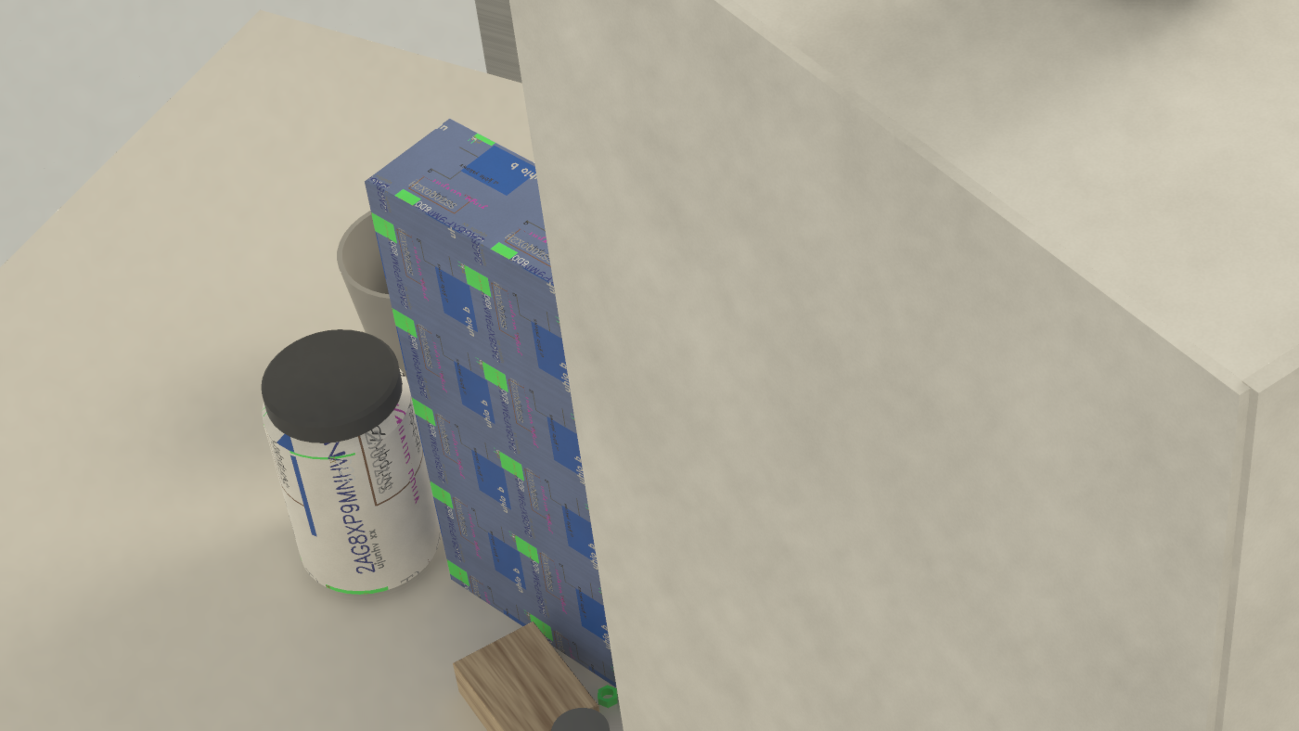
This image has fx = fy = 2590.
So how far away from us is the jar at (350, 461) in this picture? 129 cm
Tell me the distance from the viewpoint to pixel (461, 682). 130 cm
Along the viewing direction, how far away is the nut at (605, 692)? 131 cm
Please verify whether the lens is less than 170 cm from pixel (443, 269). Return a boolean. true
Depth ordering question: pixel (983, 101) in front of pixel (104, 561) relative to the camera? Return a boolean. true
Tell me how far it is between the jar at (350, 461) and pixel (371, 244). 19 cm
